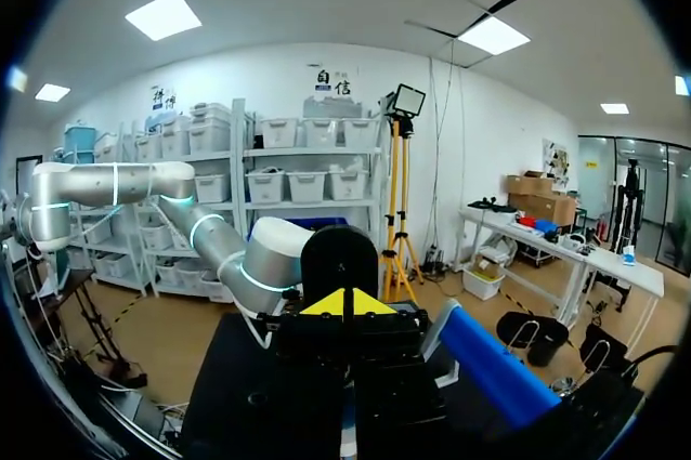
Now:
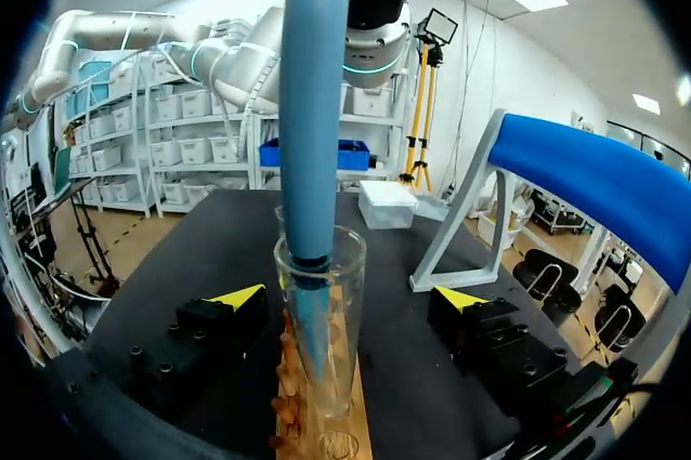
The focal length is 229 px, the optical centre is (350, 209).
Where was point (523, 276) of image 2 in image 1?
[506, 332]
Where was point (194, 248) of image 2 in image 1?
[231, 382]
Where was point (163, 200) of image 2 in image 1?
[157, 280]
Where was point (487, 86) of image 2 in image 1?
[458, 141]
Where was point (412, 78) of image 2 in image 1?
[385, 157]
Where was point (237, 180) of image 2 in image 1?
hidden
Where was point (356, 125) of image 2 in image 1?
[337, 207]
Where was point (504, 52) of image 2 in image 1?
[471, 102]
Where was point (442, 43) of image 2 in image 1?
[411, 116]
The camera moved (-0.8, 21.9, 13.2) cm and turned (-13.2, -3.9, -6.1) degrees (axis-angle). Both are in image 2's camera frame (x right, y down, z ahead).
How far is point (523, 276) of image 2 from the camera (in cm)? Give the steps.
Match in image 1: (506, 332)
Lens distortion: too large to triangulate
Depth by eye ≈ 86.3 cm
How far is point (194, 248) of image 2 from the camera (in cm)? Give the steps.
Match in image 1: (231, 382)
Lens distortion: too large to triangulate
Depth by eye ≈ 34.8 cm
